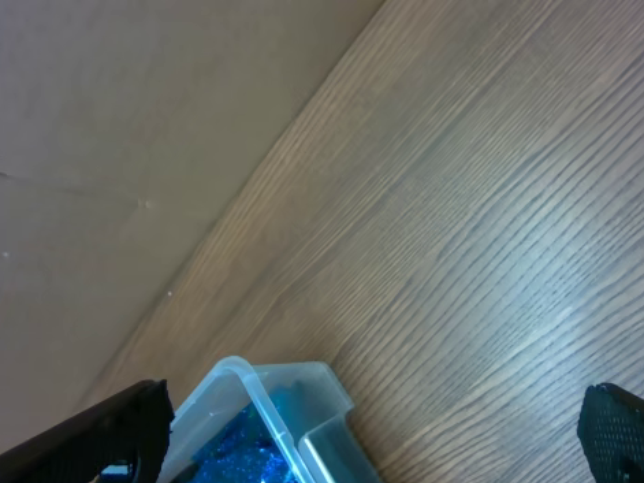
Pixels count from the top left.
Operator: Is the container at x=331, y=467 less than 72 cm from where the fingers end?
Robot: Yes.
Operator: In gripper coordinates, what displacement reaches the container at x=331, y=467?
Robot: Left by 4.0 cm, down by 26.9 cm, forward by 20.1 cm.
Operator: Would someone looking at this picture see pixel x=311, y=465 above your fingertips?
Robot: No.
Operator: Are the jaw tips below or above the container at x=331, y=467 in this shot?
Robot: Above.
